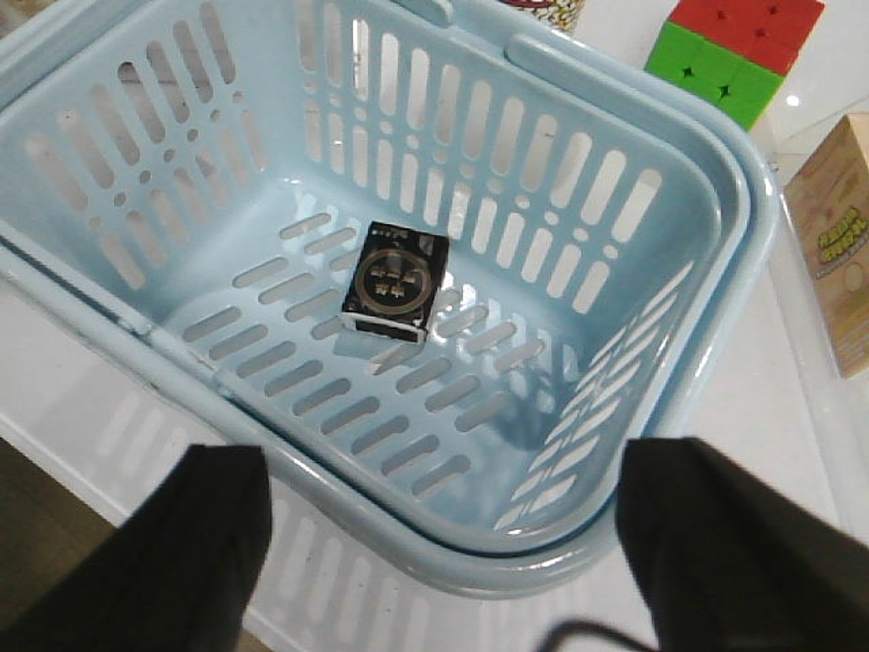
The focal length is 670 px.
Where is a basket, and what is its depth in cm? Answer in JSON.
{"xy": [204, 166], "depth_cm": 41.7}
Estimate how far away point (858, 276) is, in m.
0.423
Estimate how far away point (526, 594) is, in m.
0.206
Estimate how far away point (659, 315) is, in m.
0.289
